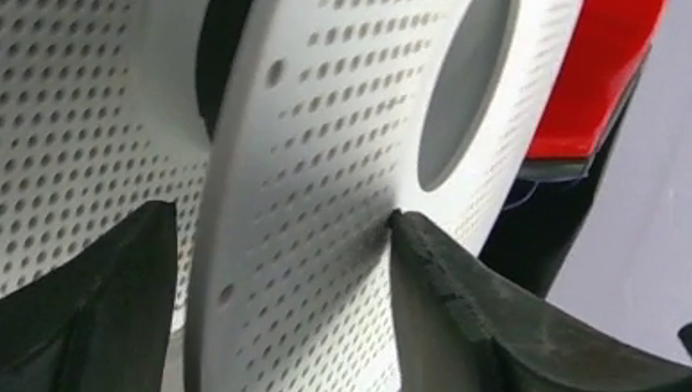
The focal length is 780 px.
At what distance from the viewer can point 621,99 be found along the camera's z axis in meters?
0.392

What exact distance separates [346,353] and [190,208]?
2.88 inches

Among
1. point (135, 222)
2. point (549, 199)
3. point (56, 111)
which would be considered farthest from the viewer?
point (549, 199)

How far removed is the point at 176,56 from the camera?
0.175 metres

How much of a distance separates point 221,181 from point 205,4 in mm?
92

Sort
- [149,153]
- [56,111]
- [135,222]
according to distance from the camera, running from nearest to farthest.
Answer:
1. [135,222]
2. [56,111]
3. [149,153]

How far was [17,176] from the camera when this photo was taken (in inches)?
5.77

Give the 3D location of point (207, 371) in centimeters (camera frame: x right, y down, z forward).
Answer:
(-1.9, 2.4, 10.8)

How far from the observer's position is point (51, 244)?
16.4 cm

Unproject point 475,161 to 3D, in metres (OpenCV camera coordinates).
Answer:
(0.032, -0.009, 0.199)

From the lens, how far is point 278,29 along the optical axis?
9.0cm

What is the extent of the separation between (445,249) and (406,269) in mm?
11

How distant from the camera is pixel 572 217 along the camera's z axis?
488mm

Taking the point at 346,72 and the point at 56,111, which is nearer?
the point at 346,72

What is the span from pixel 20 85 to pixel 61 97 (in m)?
0.012

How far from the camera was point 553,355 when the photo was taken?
0.249ft

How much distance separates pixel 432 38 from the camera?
0.136 meters

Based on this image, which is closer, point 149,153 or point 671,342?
point 149,153

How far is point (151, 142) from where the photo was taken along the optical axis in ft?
0.596

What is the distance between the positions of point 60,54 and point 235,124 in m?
0.070

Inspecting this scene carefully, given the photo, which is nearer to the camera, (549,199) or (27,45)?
(27,45)

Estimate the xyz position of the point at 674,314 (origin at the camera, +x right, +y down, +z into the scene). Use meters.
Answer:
(0.336, 0.120, 0.833)
